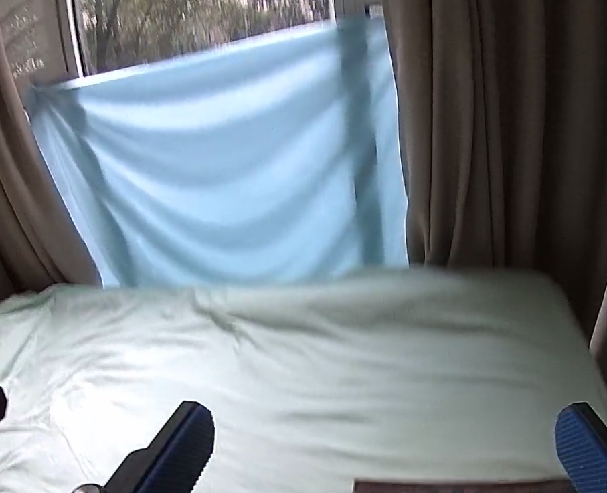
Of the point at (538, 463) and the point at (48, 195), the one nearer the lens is the point at (538, 463).
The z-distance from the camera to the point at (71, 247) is 129.7 cm.
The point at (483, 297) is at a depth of 79.5 cm.
